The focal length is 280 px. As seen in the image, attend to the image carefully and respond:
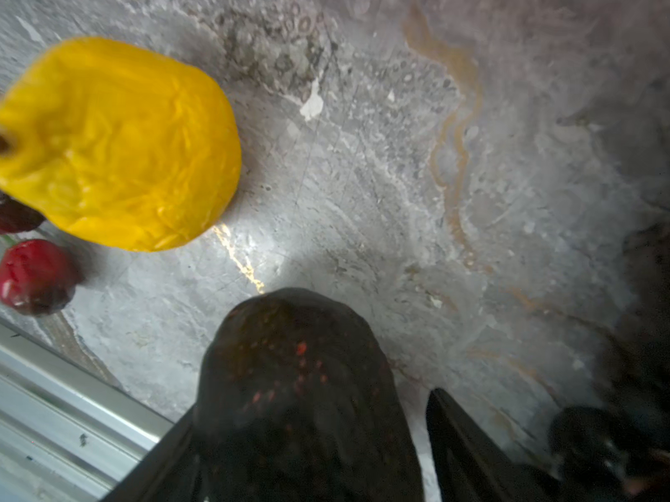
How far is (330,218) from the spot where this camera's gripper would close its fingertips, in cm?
6.0

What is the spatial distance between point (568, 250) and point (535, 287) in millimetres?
14

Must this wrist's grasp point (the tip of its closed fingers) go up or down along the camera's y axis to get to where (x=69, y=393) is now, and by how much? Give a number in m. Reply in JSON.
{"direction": "down", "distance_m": 0.019}

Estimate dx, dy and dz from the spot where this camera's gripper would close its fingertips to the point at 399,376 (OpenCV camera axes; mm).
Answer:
(30, -5, 13)

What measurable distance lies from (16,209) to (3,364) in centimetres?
10.0

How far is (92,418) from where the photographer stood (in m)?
0.14

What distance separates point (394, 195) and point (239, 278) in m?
0.07

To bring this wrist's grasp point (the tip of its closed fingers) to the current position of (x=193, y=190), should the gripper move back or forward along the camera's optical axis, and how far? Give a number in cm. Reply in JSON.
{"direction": "back", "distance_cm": 2.8}

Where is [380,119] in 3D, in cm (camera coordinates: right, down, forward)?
(1.4, -3.9, 8.9)

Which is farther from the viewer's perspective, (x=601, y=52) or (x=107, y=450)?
(x=107, y=450)

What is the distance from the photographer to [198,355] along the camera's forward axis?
0.12 m

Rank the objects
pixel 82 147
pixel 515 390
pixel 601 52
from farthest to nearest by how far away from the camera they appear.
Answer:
pixel 515 390
pixel 601 52
pixel 82 147

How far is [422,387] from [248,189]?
0.09 meters

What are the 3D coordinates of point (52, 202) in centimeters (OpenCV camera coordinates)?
(-5.4, -0.9, 5.0)

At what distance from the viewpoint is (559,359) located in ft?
0.32

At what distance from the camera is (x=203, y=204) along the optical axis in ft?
0.24

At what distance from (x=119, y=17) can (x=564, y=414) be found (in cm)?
20.0

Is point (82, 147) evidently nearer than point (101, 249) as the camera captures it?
Yes

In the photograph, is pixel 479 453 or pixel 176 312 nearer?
pixel 479 453

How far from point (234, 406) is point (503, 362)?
0.296 ft

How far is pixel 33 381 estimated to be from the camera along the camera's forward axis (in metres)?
0.14

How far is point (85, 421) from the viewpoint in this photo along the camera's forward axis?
138 millimetres

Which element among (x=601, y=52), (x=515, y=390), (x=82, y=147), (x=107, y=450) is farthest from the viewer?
(x=107, y=450)

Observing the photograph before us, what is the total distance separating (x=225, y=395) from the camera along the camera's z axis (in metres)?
0.06

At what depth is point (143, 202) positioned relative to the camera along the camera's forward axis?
2.35 inches

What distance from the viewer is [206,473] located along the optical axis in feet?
0.20

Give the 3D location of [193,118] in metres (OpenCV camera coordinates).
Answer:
(-0.033, -0.029, 0.062)
